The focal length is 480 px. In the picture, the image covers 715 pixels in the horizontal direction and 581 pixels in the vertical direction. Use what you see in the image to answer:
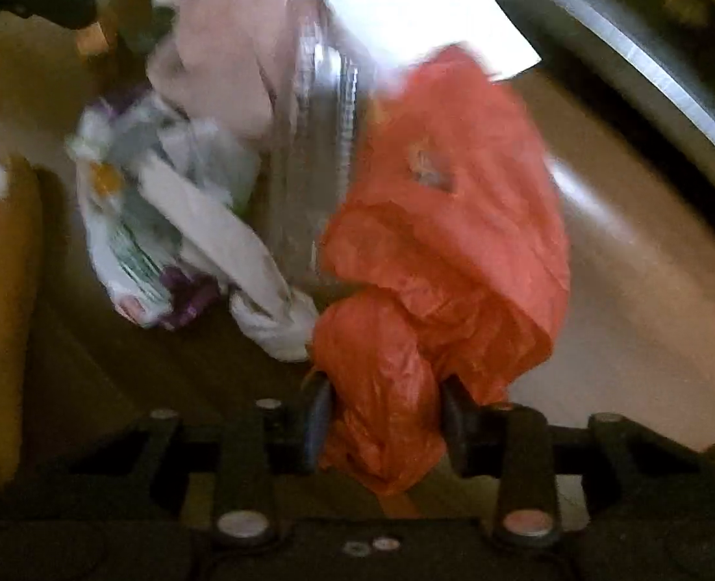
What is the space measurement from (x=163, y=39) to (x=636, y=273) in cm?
42.1

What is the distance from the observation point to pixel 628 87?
0.238 m

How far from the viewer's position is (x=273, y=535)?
56 millimetres

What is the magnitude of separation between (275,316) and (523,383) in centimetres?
18.0

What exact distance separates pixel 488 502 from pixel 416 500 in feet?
0.176

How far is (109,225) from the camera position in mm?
264

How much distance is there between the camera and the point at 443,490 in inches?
12.78

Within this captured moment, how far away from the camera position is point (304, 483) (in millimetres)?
324

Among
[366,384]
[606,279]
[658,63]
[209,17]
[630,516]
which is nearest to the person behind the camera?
[630,516]

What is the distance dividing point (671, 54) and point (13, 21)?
0.562 m

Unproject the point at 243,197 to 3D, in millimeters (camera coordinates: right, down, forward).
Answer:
(-68, -54, 276)

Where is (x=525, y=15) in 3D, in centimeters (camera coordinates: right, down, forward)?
(10.5, -17.5, 26.0)

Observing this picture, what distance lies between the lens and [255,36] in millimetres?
254

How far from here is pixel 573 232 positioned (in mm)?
330

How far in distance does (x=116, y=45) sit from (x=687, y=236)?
48.1 centimetres

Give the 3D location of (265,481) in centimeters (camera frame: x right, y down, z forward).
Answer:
(-1.4, 2.9, 7.0)

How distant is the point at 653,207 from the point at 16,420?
0.502 m

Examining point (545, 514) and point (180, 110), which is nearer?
point (545, 514)

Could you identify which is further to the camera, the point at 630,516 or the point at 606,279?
the point at 606,279

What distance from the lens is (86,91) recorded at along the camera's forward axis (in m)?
0.332

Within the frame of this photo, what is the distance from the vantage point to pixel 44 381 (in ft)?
1.034

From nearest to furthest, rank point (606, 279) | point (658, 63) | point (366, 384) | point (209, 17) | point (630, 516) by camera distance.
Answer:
point (630, 516) → point (366, 384) → point (658, 63) → point (209, 17) → point (606, 279)

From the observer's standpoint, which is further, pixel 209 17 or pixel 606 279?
pixel 606 279
